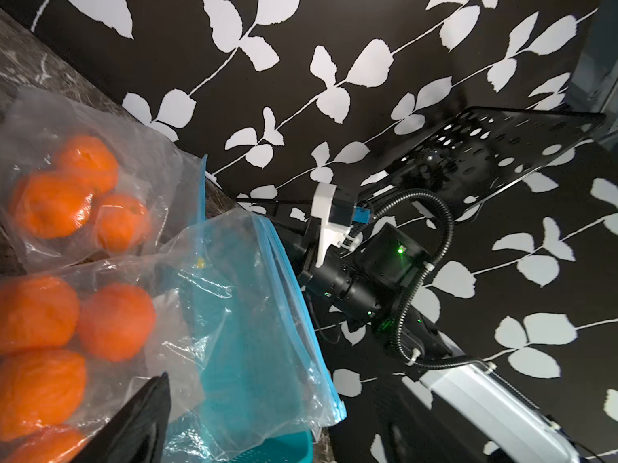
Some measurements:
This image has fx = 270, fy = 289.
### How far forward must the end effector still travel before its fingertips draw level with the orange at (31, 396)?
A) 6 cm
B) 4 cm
A

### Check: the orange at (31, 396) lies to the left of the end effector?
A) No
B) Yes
B

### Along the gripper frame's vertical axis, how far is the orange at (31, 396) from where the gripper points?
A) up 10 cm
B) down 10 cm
B

